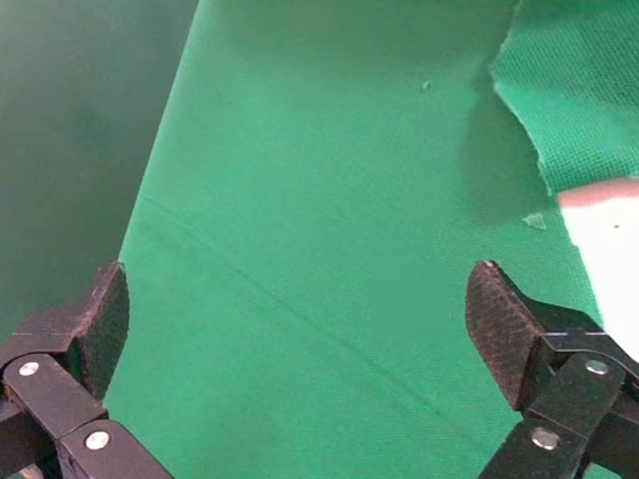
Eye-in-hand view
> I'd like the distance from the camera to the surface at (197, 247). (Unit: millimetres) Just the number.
308
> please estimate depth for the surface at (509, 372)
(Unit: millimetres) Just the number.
134
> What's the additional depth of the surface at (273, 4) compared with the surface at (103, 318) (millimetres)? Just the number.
138
